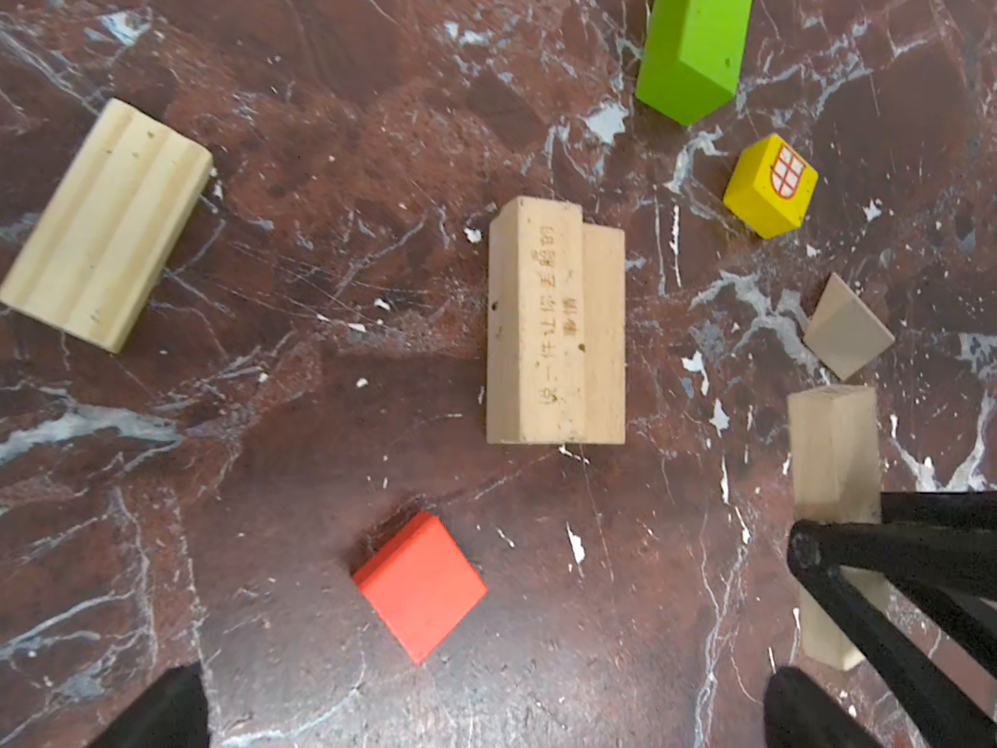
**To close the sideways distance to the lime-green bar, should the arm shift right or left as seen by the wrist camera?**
right

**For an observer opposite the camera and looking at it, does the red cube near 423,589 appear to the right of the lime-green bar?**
yes

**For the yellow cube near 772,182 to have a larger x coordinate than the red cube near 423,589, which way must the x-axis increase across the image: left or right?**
right

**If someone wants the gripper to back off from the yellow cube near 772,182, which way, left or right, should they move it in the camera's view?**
left

